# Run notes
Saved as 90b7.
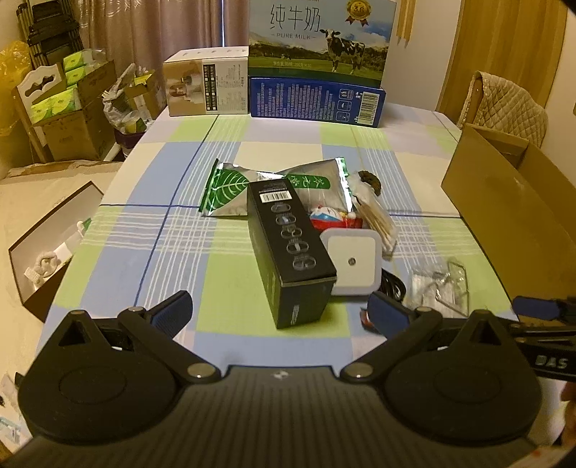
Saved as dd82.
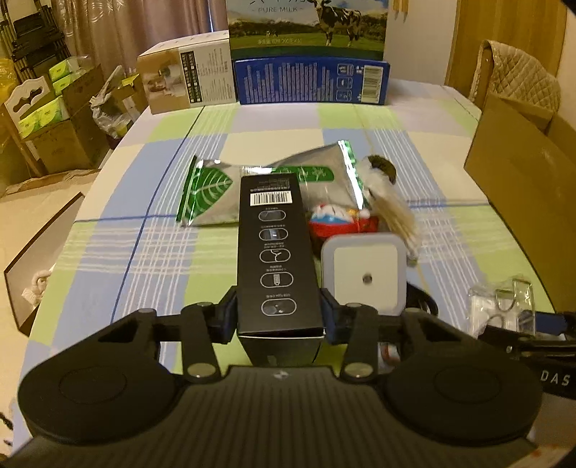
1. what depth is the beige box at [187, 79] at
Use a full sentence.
The beige box at [187, 79] appears at a camera distance of 42.5cm.
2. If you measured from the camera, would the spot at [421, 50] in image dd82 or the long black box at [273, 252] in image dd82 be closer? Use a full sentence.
Of the long black box at [273, 252] in image dd82 and the spot at [421, 50] in image dd82, the one nearer the lens is the long black box at [273, 252] in image dd82.
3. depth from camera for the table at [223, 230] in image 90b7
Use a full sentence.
The table at [223, 230] in image 90b7 is at a depth of 32.6cm.
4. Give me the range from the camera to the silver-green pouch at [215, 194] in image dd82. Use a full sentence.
The distance from the camera to the silver-green pouch at [215, 194] in image dd82 comes out to 26.8cm.
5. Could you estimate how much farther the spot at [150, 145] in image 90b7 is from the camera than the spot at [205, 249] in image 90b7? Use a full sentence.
The depth gap between the spot at [205, 249] in image 90b7 and the farther spot at [150, 145] in image 90b7 is 15.0cm.
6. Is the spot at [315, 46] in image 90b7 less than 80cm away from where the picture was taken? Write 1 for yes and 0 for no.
1
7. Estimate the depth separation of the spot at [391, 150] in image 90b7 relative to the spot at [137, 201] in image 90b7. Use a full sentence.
Relative to the spot at [137, 201] in image 90b7, the spot at [391, 150] in image 90b7 is further back by 12.7cm.
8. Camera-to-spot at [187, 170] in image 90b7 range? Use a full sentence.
The scene depth at the spot at [187, 170] in image 90b7 is 40.5cm.
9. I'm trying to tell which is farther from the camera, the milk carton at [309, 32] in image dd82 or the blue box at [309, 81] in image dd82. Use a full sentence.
Out of the milk carton at [309, 32] in image dd82 and the blue box at [309, 81] in image dd82, the one further from the camera is the blue box.
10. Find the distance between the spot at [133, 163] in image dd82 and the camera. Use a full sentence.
The camera sees the spot at [133, 163] in image dd82 at a depth of 36.5cm.
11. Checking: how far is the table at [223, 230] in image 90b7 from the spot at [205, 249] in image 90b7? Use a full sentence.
The actual distance between the table at [223, 230] in image 90b7 and the spot at [205, 249] in image 90b7 is close to 3.5cm.
